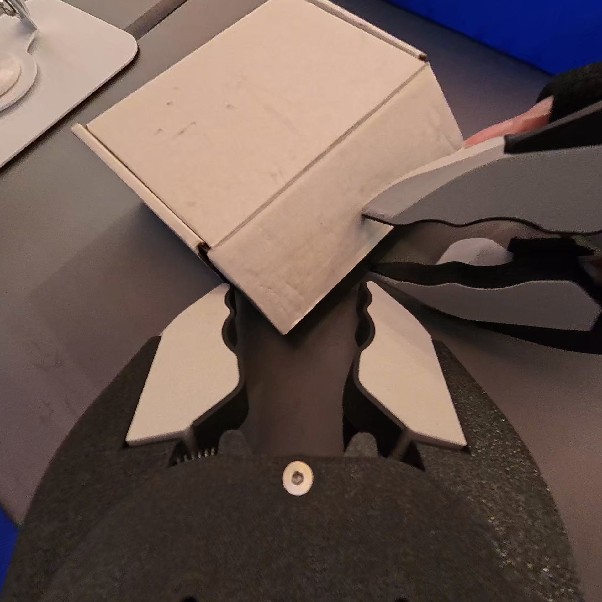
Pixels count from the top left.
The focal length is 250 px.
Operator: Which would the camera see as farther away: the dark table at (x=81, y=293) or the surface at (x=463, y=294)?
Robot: That's the dark table at (x=81, y=293).
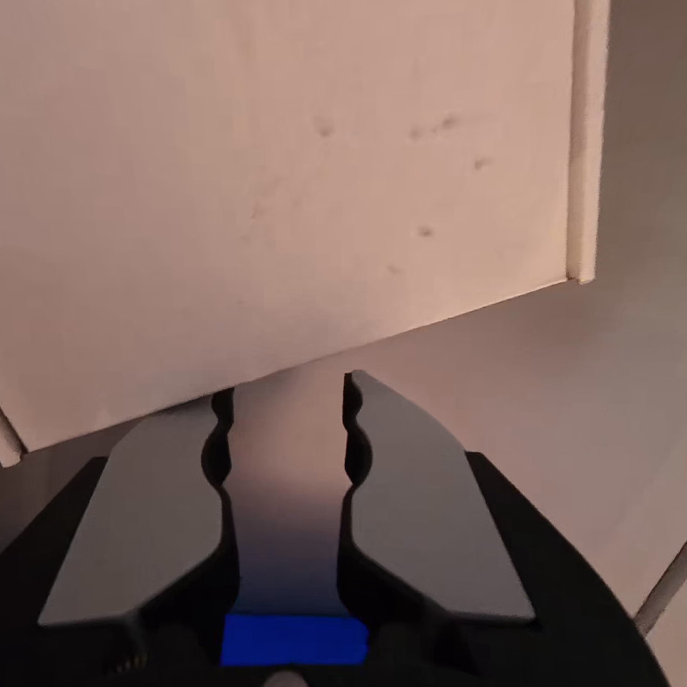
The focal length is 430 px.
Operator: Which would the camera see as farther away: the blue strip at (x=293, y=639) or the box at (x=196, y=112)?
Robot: That's the blue strip.
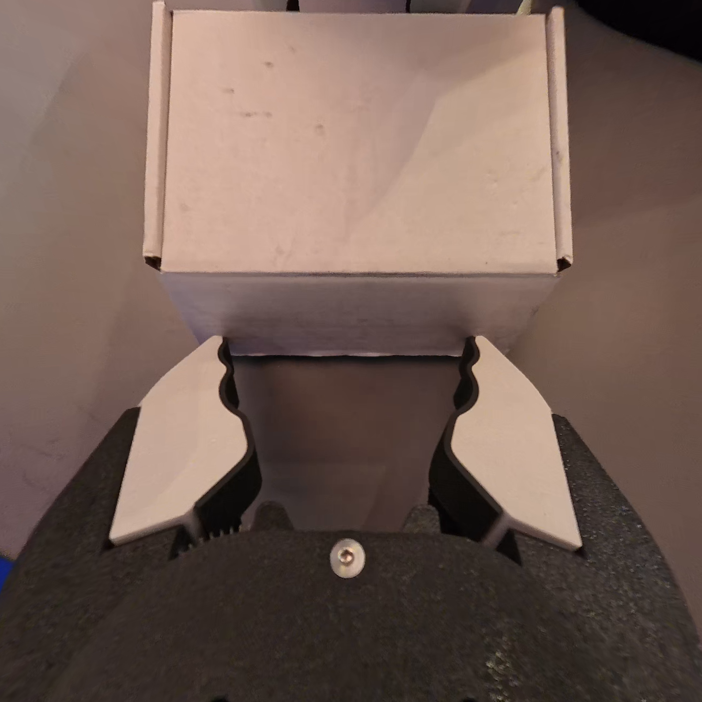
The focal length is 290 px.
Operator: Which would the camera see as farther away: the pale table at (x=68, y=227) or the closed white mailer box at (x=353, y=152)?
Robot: That's the pale table.
